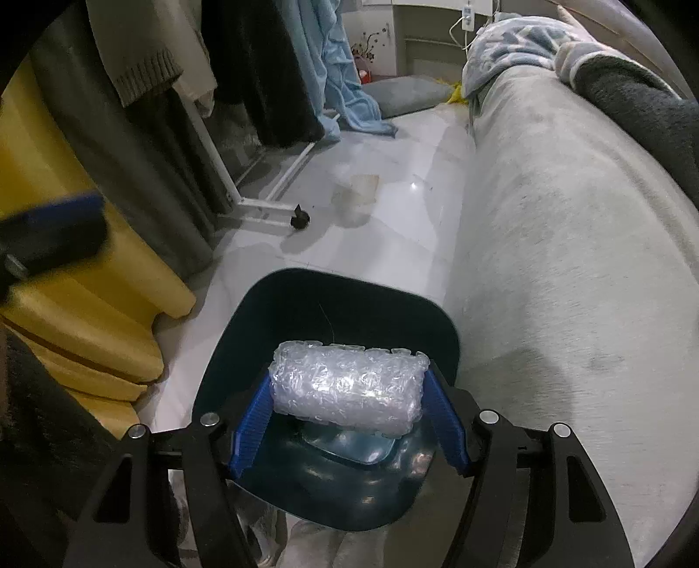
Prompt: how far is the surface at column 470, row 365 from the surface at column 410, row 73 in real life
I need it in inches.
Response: 68.1 inches

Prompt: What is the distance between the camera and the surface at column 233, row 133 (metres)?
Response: 0.537 metres

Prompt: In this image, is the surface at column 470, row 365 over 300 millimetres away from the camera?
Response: no

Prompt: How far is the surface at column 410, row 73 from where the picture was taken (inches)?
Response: 46.1 inches

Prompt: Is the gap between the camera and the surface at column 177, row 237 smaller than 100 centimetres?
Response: yes

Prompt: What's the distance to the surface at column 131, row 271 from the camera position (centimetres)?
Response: 41.6 centimetres

